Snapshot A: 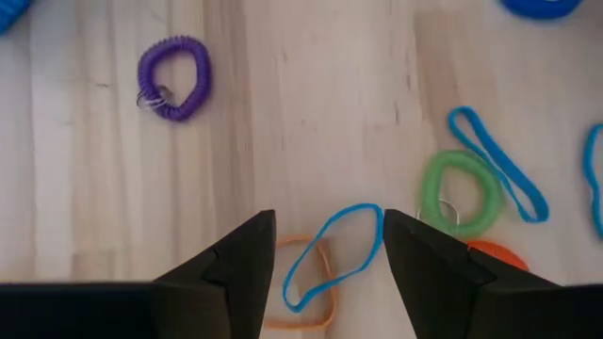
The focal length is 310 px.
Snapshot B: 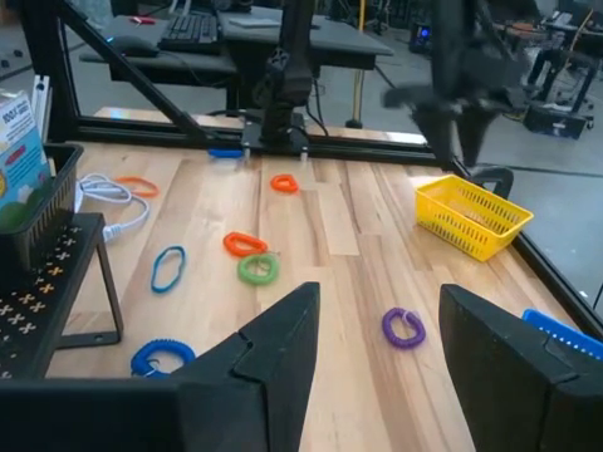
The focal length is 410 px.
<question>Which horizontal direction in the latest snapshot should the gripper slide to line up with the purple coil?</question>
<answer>right</answer>
